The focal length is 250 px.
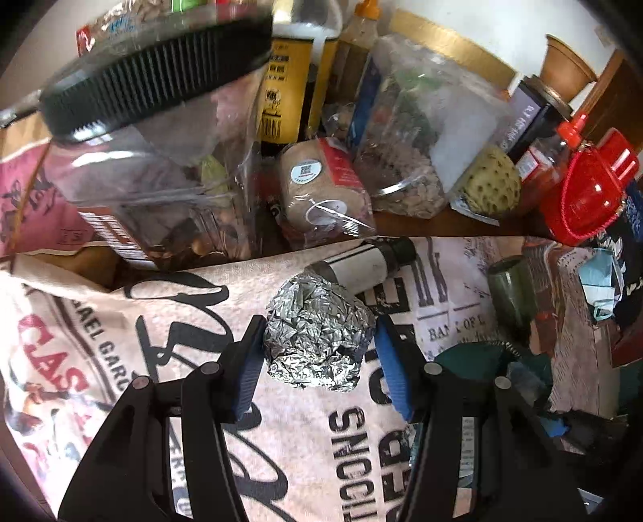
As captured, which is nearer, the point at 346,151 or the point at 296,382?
the point at 296,382

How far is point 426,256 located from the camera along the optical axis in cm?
19.9

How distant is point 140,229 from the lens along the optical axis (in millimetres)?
89

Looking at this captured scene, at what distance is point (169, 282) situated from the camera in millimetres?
133

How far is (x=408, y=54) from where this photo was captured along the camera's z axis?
0.10 meters

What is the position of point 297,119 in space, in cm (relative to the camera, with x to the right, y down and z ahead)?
(-2.0, -11.7, 18.0)

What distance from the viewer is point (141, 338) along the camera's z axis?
0.12m

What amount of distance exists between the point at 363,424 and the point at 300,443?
3.9 cm

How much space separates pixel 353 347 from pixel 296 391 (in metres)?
0.05

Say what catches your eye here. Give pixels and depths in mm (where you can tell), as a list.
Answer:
- yellow-labelled bottle (293, 80): 147 mm
- red-capped sauce bottle (551, 160)
- wooden table (422, 229): 215 mm
- plain pale wall (482, 31)
- black lid (152, 80)
- red plastic jug (587, 188)

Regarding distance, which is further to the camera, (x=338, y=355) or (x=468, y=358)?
(x=468, y=358)

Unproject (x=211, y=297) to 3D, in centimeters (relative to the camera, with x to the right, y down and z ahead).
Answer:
(-6.8, 2.3, 14.2)

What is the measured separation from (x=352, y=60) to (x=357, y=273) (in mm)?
259

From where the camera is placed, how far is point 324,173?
0.15m

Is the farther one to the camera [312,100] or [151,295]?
[312,100]

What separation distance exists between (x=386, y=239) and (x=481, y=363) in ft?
0.38

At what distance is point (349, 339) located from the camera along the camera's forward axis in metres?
0.10

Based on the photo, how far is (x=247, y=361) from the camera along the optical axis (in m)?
0.09
